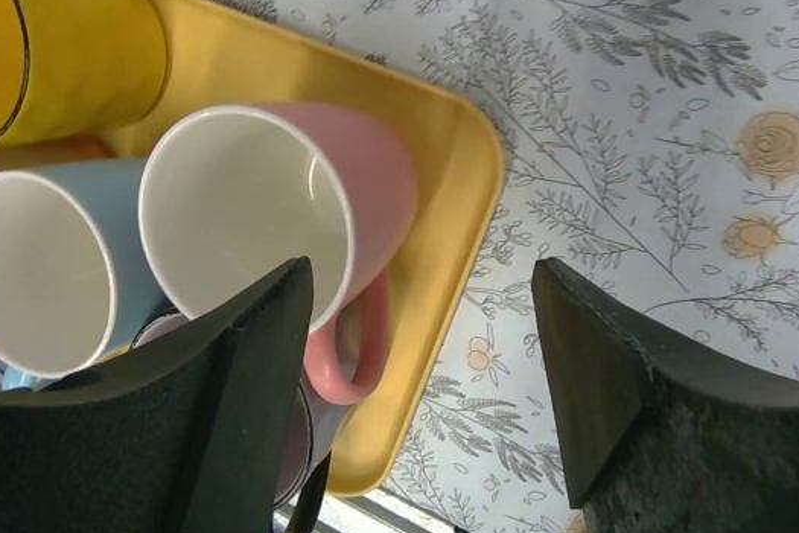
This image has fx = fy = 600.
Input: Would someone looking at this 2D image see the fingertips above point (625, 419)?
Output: Yep.
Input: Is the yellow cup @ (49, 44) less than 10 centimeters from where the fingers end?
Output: Nope.
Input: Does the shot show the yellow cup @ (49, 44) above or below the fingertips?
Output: Above.
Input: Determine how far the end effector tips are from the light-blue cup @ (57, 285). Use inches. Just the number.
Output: 7.7
